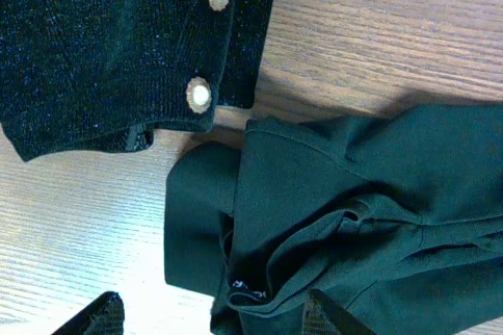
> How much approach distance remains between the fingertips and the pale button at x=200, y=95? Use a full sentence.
Moving straight along its axis, the tool tip reaches the level of the pale button at x=200, y=95 after 0.157 m.
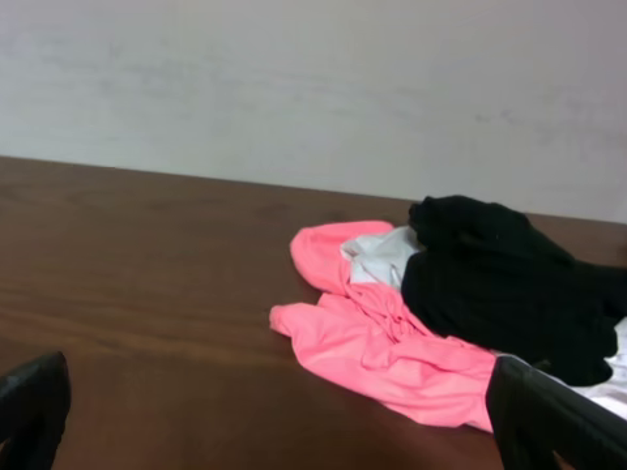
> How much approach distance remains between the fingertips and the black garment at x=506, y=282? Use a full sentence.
Moving straight along its axis, the tool tip reaches the level of the black garment at x=506, y=282 after 0.207 m.
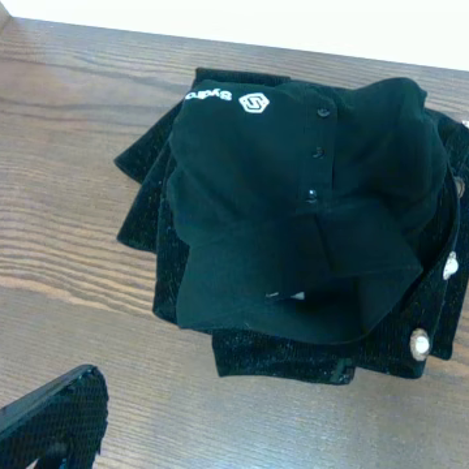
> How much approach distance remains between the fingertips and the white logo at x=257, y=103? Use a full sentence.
Moving straight along its axis, the tool tip reaches the level of the white logo at x=257, y=103 after 0.295 m.
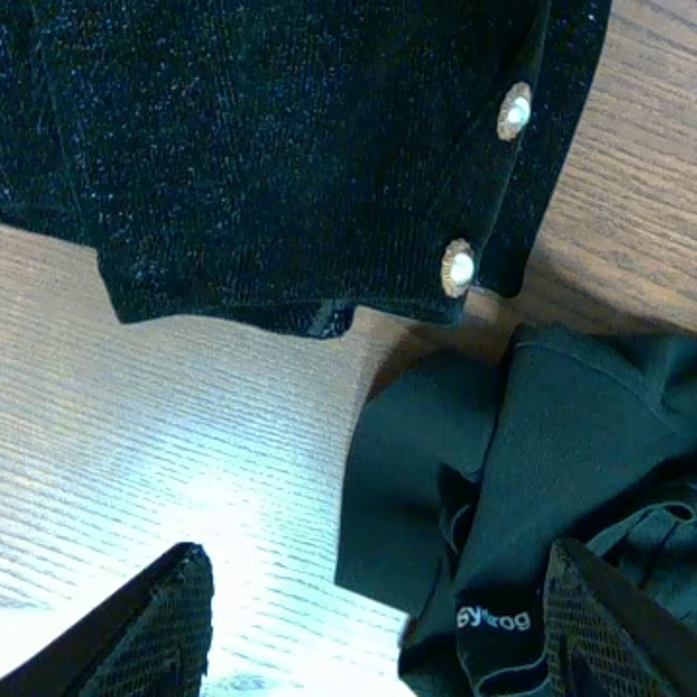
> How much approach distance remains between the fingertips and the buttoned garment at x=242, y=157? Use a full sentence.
Moving straight along its axis, the tool tip reaches the level of the buttoned garment at x=242, y=157 after 0.211 m.
